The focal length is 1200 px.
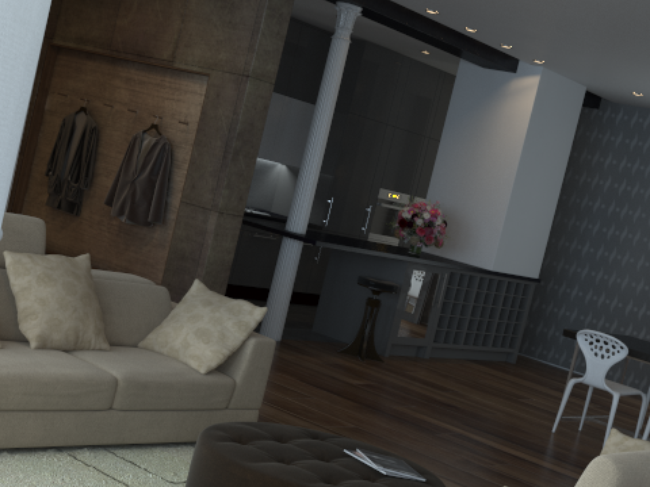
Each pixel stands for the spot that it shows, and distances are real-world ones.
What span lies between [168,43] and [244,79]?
896 mm

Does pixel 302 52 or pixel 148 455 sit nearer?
pixel 148 455

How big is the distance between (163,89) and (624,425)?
4745 millimetres

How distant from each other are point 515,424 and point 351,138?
5184mm

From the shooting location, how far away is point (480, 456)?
7.41m

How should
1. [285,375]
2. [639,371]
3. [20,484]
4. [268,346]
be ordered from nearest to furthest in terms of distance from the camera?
[20,484]
[268,346]
[285,375]
[639,371]

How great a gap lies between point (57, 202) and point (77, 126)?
0.65 metres

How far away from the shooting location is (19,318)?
18.3 feet

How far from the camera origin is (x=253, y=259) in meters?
12.5

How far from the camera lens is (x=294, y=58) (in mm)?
12948

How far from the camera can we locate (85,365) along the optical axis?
5473 millimetres

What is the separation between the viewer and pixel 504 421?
8895 mm

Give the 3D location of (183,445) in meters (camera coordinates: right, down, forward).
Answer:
(-0.69, 0.99, 5.92)

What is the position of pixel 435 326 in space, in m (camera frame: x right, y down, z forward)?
(1.05, 0.79, 11.35)

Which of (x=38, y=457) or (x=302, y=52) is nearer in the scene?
(x=38, y=457)

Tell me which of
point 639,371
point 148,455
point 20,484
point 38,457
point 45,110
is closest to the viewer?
point 20,484

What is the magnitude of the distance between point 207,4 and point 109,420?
14.6ft

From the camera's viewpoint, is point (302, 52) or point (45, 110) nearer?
point (45, 110)

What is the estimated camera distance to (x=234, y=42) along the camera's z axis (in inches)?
350

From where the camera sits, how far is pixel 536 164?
11989 millimetres

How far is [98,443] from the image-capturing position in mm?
5478

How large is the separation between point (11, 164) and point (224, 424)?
4.13 metres

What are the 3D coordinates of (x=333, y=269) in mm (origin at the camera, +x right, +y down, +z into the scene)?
(86, 250, 11325)
